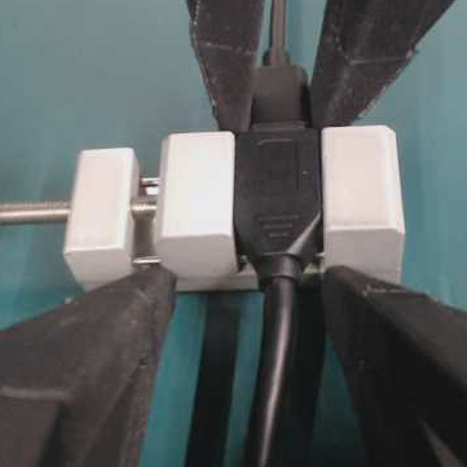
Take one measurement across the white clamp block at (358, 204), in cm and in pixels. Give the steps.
Real span ≈ 1.4 cm
Endpoints: (325, 205), (401, 203)
Span in pixels = √((401 − 325)² + (205 − 203)²) = 76 px
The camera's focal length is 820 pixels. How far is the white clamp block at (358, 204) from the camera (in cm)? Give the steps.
Distance = focal length × real span ÷ span in pixels = 820 × 1.4 ÷ 76 = 15.1 cm
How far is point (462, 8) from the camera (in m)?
0.207
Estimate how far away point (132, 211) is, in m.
0.165
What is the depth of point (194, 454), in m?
0.155
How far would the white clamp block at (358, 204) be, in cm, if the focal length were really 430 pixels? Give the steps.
Distance = focal length × real span ÷ span in pixels = 430 × 1.4 ÷ 76 = 7.9 cm
